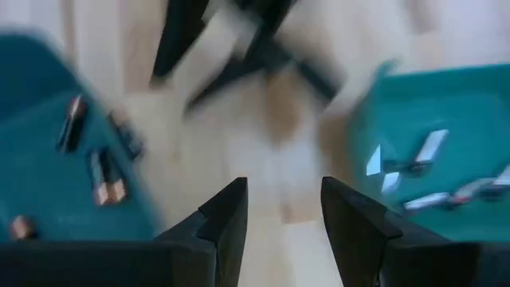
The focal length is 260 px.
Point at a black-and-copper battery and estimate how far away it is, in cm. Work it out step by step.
Pixel: (68, 142)
Edge pixels: (65, 151), (82, 98)
Size in the image = √((82 - 65)² + (151 - 98)²) = 56 px
True size ≈ 5.3 cm
Depth = focal length × true size / size in the image = 260 × 5.3 / 56 = 24.6 cm
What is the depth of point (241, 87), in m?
0.260
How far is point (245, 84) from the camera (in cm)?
26.1
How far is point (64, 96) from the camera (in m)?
0.247
